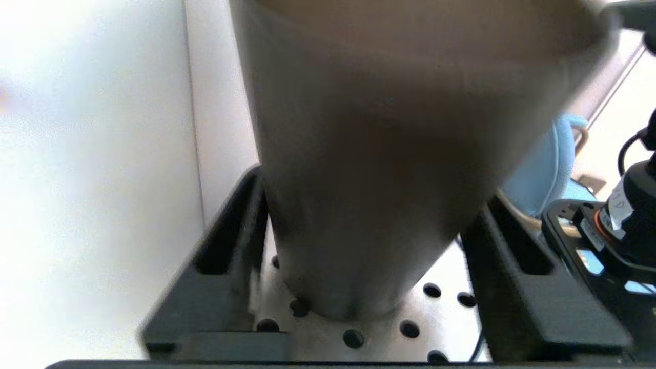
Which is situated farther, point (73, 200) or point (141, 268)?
point (141, 268)

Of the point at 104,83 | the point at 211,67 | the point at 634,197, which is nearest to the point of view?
the point at 104,83

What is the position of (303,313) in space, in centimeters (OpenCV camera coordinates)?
(-1.1, 5.2, 13.6)

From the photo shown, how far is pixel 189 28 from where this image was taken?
0.094m

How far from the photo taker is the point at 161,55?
0.090m

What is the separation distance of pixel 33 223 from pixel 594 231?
449mm

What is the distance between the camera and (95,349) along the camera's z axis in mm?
138

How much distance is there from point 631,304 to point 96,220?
0.407 m

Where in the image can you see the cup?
(379,180)

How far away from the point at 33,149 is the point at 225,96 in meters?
0.057

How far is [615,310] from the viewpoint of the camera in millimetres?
297

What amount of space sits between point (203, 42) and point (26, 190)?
6.3cm

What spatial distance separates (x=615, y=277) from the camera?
0.322 meters

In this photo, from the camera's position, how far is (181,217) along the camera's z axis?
4.91 inches

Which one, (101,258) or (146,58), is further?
(101,258)

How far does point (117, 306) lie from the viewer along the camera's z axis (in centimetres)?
12.9

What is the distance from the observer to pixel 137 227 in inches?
4.41

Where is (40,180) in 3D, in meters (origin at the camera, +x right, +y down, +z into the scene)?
(-0.076, -0.002, 0.086)
